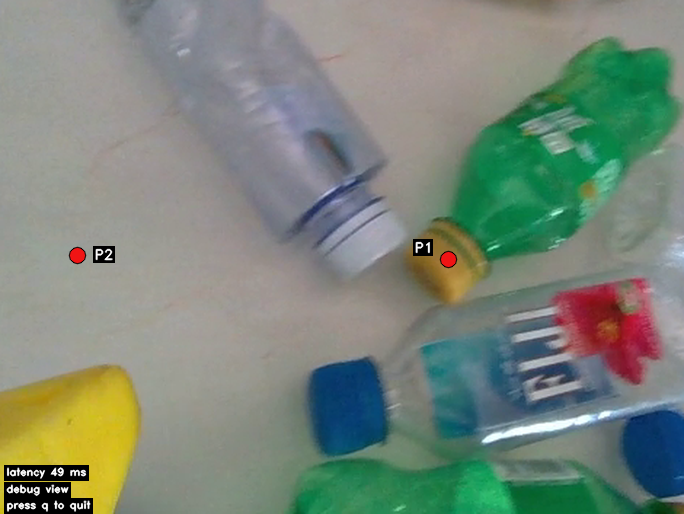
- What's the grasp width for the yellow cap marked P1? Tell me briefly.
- I'd say 2.9 centimetres.
